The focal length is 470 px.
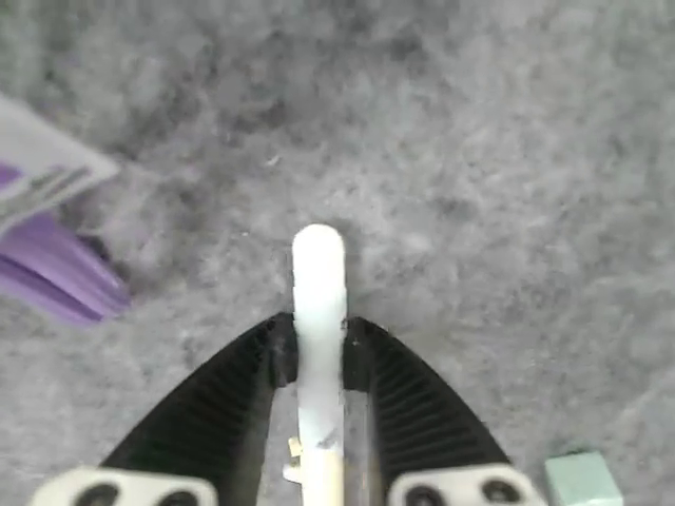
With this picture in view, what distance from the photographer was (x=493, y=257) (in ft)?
0.411

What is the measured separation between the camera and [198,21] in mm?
102

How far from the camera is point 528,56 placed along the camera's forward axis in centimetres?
10.3

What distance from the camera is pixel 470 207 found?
0.119 metres

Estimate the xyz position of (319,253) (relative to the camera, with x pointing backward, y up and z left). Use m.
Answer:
(-0.121, 0.000, 0.007)

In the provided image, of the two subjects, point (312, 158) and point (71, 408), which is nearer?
point (312, 158)

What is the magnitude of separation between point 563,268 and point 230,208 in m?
0.089

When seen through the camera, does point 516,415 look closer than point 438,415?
No

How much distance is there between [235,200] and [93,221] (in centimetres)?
3.9

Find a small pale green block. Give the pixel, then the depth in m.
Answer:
(579, 480), 0.154 m

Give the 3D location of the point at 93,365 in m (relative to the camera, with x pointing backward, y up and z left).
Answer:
(-0.148, -0.034, 0.078)

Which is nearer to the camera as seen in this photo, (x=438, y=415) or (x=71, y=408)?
(x=438, y=415)

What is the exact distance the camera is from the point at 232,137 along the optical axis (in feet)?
0.372

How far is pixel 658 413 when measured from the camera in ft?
0.485

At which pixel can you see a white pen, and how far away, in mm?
(316, 274), 123 mm

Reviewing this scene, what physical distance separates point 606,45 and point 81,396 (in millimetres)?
175

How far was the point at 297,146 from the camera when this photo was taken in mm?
114

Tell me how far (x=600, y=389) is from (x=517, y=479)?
84mm

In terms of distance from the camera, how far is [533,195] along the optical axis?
0.117 meters
